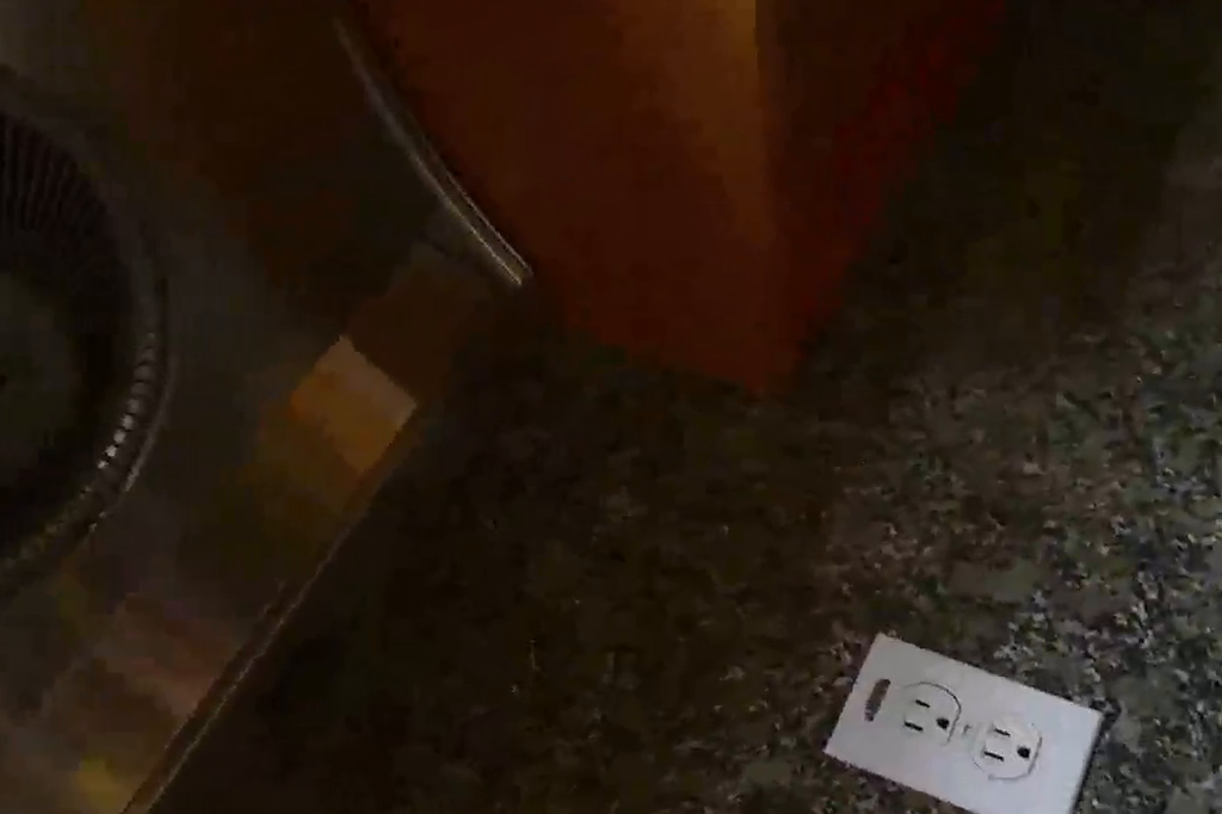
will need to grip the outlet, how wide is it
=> About 6.6 cm.
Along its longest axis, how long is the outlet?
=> I'd say 11.4 cm.
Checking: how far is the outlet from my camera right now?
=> Maybe 53.3 cm.
